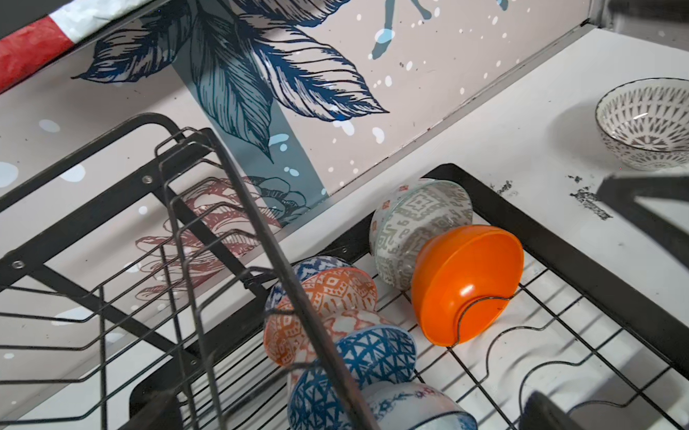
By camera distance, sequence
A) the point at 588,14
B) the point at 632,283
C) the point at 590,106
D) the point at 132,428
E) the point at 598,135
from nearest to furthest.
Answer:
1. the point at 132,428
2. the point at 632,283
3. the point at 598,135
4. the point at 590,106
5. the point at 588,14

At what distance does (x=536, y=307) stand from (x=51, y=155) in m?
0.518

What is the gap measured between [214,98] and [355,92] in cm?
19.1

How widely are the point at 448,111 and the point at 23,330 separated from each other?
2.212 ft

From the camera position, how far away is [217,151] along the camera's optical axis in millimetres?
222

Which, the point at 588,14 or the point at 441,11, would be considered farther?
the point at 588,14

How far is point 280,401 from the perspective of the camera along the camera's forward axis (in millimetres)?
362

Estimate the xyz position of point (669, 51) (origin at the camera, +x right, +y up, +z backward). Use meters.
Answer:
(0.462, 0.218, -0.488)

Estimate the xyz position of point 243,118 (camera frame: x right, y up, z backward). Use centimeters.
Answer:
(-12.8, 11.5, -44.3)

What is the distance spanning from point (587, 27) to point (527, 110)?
0.797ft

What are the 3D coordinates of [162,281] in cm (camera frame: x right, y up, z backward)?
(-26.2, -8.8, -50.6)

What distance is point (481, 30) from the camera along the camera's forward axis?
53.4 centimetres

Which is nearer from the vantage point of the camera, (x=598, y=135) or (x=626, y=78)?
(x=598, y=135)

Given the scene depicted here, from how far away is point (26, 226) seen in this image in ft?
1.286

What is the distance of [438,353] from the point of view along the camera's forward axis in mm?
332

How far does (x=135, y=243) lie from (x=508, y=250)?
0.447 metres

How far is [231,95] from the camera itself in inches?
16.61

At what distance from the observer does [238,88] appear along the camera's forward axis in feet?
1.379

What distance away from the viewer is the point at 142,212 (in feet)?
1.462

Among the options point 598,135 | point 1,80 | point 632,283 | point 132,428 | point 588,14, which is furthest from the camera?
point 588,14

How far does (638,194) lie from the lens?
0.181 metres

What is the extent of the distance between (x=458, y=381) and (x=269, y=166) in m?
0.341

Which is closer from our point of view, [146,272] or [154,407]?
[154,407]
